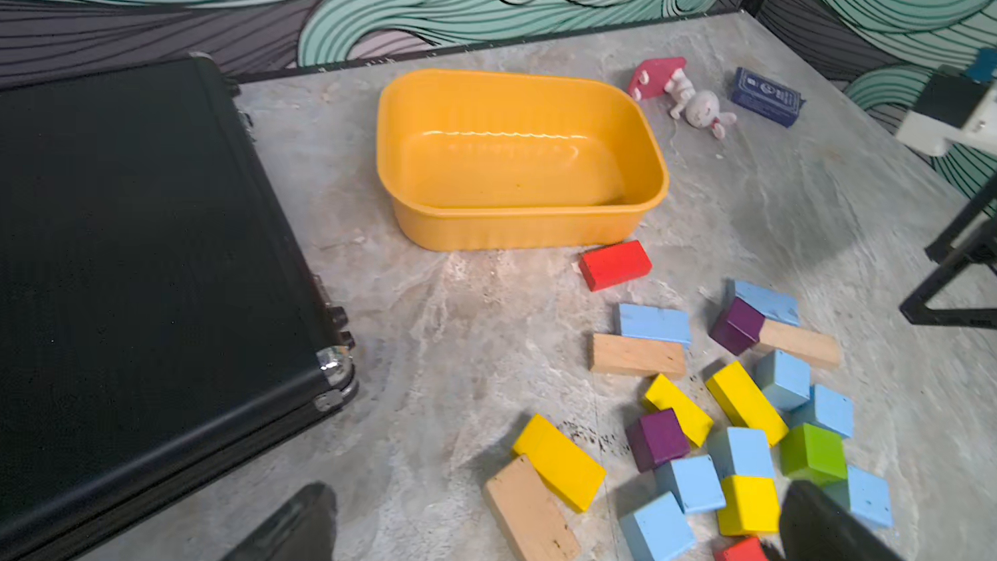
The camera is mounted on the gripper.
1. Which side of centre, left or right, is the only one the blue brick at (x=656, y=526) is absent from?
left
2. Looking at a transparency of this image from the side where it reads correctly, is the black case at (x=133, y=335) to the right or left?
left
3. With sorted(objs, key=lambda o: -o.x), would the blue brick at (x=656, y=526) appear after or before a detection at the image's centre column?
before
